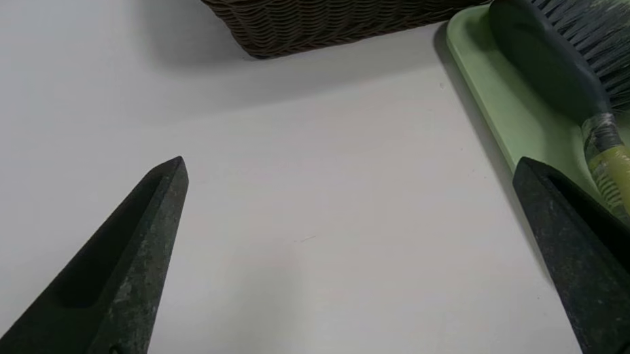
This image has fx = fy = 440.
The spot at (497, 192) lies at roughly 12.0 in from the camera.
Looking through the camera, the spot at (170, 58) is about 15.2 in away.
In this image, the depth of the spot at (278, 196) is roughly 12.3 in.
In this photo, of the spot at (512, 198) and the spot at (195, 352), the one closer to the camera is the spot at (195, 352).
The nearer to the camera, of the spot at (424, 241) and the spot at (92, 352), is the spot at (92, 352).
The spot at (92, 352) lies at a distance from the spot at (195, 352) of about 8.4 in.
In the real scene, the spot at (170, 58) and the spot at (278, 196) are separated by 6.8 in, point to point.
